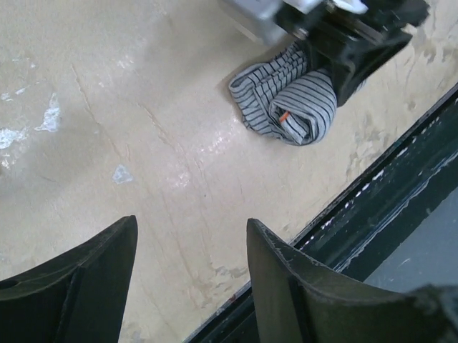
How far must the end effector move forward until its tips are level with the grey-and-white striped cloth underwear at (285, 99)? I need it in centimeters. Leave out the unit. 14.6
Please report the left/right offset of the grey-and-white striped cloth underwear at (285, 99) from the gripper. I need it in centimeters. 7.6 to the right
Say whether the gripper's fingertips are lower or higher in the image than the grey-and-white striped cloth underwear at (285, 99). lower
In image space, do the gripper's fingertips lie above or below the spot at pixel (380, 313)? above
